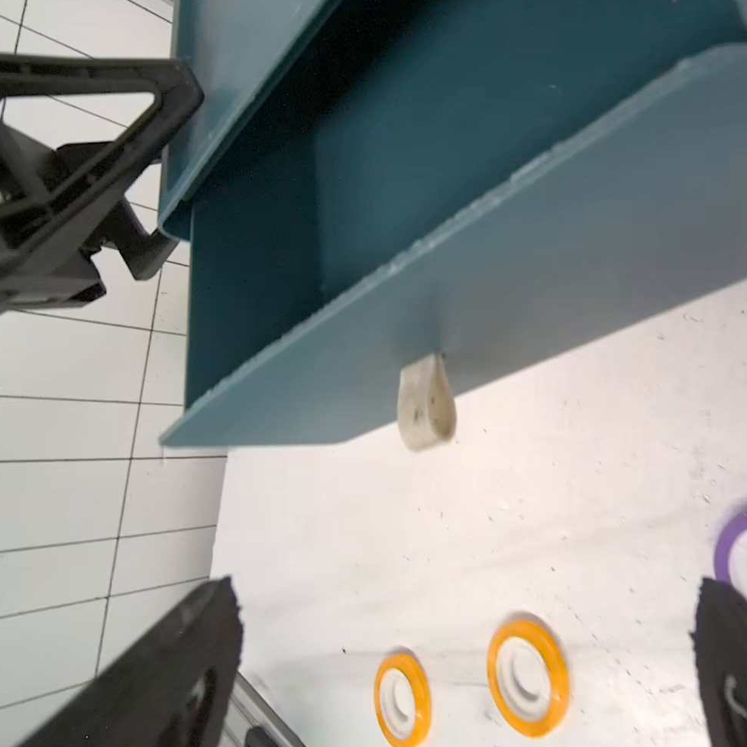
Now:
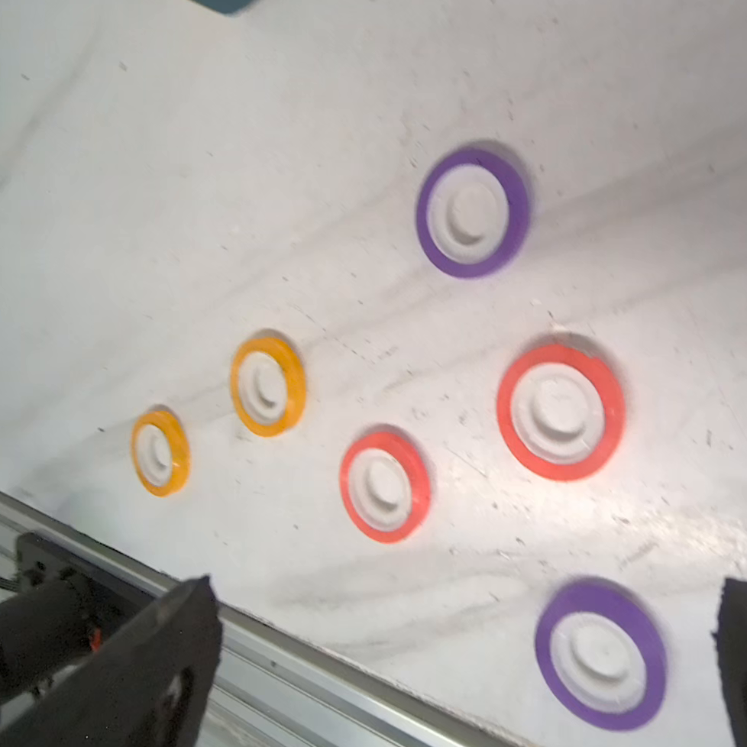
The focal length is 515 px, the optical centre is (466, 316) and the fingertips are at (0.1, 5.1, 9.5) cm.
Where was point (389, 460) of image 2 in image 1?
out of view
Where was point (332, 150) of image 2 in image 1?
[613, 461]
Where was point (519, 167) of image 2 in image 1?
out of view
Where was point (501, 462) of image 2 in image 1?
out of view
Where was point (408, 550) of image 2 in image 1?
out of view
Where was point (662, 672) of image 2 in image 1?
out of view
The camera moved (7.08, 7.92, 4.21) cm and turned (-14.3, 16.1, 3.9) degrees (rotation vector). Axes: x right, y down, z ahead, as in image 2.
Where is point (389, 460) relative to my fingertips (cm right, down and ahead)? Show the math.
Same point in image 1: out of view, so can't triangulate
Depth by eye ≈ 26.7 cm
Right of the camera ≈ -4.0 cm
Down from the camera ≈ 7.0 cm
From the fingertips = (right, down, depth) - fingertips = (-4.0, 7.0, 26.7) - (0.1, 5.1, 9.5) = (-4.1, 1.9, 17.2) cm
Between the fingers? no
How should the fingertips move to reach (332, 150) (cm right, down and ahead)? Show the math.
Same point in image 1: (613, 461)
Lens distortion: small, but non-square pixels can throw off triangulation
Depth by eye ≈ 27.2 cm
Right of the camera ≈ -7.1 cm
Down from the camera ≈ -8.2 cm
From the fingertips = (right, down, depth) - fingertips = (-7.1, -8.2, 27.2) - (0.1, 5.1, 9.5) = (-7.2, -13.3, 17.7) cm
Between the fingers? no
